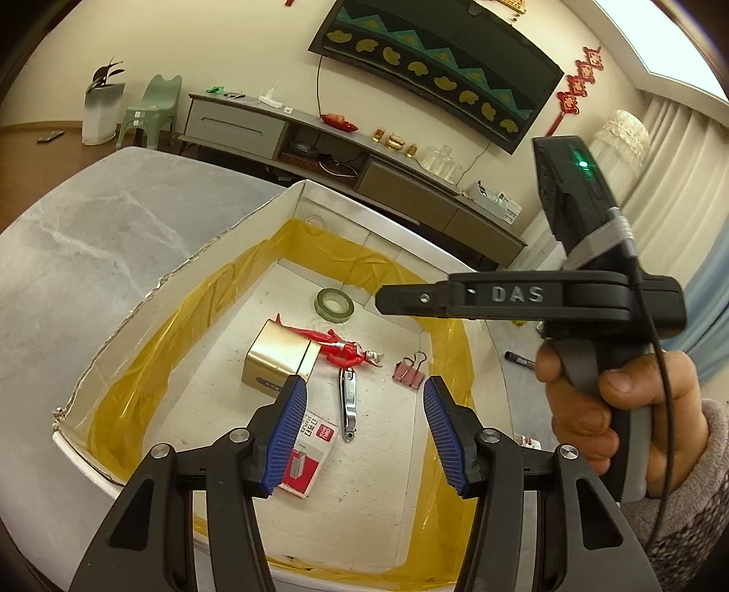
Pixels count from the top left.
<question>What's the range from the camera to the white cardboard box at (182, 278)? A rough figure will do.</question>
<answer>It's 13 cm away.</answer>
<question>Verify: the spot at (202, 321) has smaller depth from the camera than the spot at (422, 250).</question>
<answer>Yep.</answer>
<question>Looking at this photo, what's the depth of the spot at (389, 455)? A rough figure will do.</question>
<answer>It's about 24 cm away.</answer>
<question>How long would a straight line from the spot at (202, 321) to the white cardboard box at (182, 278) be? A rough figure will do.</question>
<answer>approx 6 cm</answer>
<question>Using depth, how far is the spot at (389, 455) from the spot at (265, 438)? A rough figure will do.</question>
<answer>approx 20 cm</answer>
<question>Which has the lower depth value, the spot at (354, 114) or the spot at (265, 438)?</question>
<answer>I'd say the spot at (265, 438).</answer>
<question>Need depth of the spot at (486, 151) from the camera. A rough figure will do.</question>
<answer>The spot at (486, 151) sits about 156 cm away.</answer>
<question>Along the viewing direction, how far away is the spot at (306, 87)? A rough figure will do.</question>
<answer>Depth: 129 cm.</answer>
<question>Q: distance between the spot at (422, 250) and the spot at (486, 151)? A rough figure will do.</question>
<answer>Around 179 cm, point to point.</answer>
